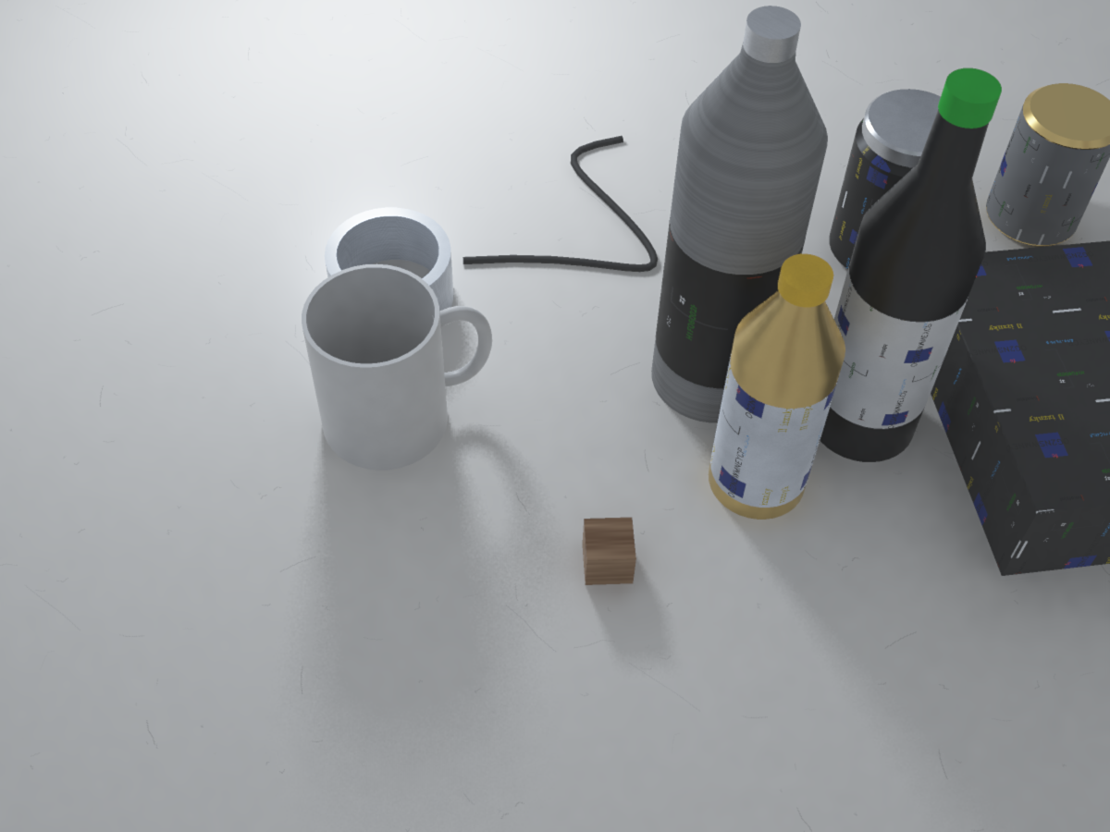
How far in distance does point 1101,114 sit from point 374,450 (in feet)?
1.96

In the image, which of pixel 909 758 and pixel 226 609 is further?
pixel 226 609

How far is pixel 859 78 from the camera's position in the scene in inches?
46.98

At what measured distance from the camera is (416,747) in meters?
0.80

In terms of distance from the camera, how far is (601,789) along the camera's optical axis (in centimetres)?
79.0

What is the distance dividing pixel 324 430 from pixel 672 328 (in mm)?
253

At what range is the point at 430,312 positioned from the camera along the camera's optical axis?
89.2 centimetres

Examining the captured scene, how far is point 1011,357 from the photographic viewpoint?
897mm

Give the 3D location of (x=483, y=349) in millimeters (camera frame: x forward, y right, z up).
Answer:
(923, -50, 46)

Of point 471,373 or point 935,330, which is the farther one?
point 471,373

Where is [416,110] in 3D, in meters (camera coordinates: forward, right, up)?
(1.156, -0.120, 0.265)

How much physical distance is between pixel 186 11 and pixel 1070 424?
2.821 feet

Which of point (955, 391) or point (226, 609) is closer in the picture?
point (226, 609)

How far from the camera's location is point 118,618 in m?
0.85

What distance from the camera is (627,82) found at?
3.883 ft

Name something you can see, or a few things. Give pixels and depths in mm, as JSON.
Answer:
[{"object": "bottle", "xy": [911, 280], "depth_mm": 792}, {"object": "can", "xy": [1051, 165], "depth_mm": 1002}]

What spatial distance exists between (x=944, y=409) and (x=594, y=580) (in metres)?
0.29

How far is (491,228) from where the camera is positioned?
1070 millimetres
